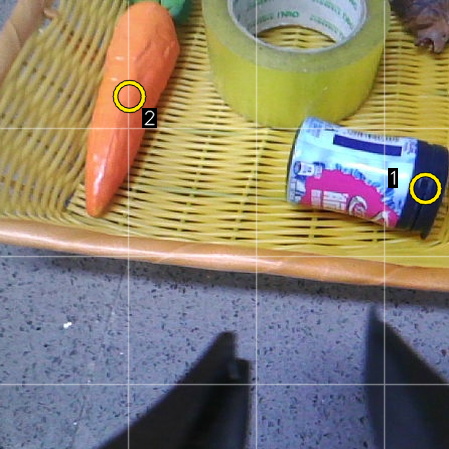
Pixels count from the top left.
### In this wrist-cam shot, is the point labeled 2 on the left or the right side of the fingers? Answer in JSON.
{"answer": "left"}

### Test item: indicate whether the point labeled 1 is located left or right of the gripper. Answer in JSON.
{"answer": "right"}

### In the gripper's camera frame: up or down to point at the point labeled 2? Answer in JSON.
{"answer": "up"}

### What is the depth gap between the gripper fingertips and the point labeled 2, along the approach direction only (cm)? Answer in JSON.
{"answer_cm": 19.7}

